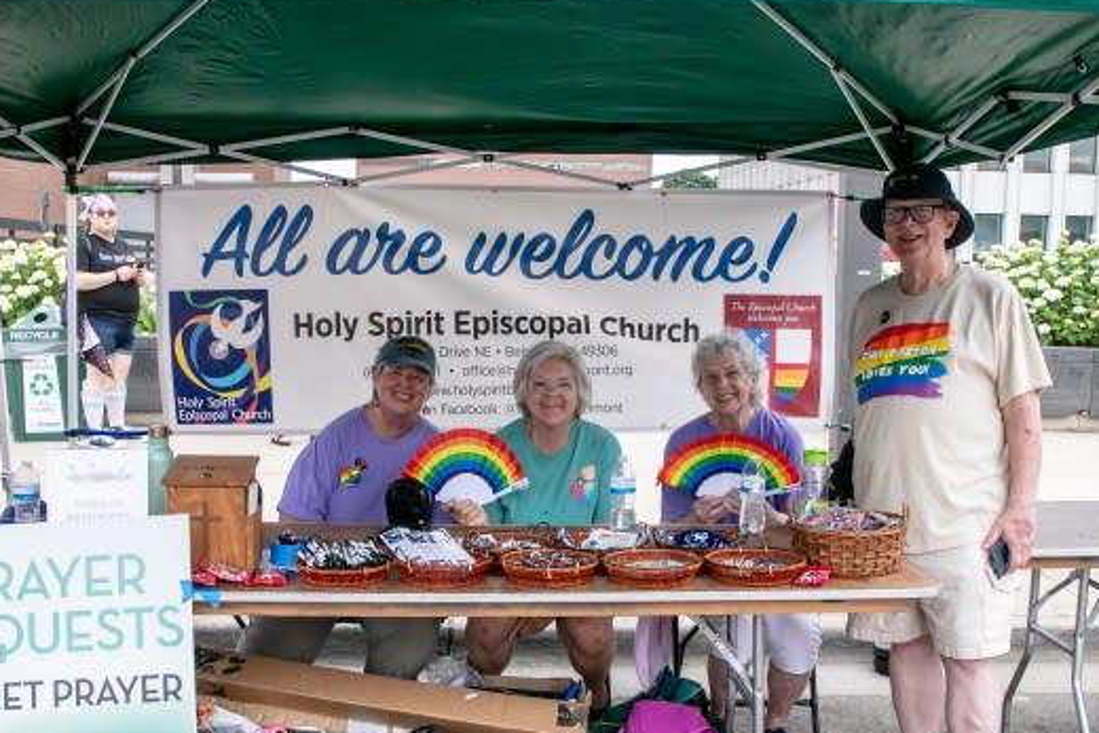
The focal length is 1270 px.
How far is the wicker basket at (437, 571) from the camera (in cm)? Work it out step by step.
Opposite edges: (396, 573), (488, 571)
True size ≈ 22.7 cm
Size in the image = √((488 - 396)² + (573 - 571)²) = 92 px
Distance from the camera = focal length × true size / size in the image = 1270 × 22.7 / 92 = 313.4 cm
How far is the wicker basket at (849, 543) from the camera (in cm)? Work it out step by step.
Opposite edges: (792, 540), (906, 539)
True size ≈ 28.2 cm
Size in the image = √((906 - 792)² + (540 - 539)²) = 114 px
Distance from the camera = focal length × true size / size in the image = 1270 × 28.2 / 114 = 314.2 cm
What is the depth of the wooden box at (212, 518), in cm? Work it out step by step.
Opposite edges: (212, 454), (212, 567)
True size ≈ 28.3 cm
Size in the image = 567 - 454 = 113 px
Distance from the camera = focal length × true size / size in the image = 1270 × 28.3 / 113 = 318.1 cm
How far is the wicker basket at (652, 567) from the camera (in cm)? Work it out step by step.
Opposite edges: (602, 567), (701, 567)
True size ≈ 24.7 cm
Size in the image = 701 - 602 = 99 px
Distance from the camera = focal length × true size / size in the image = 1270 × 24.7 / 99 = 316.9 cm
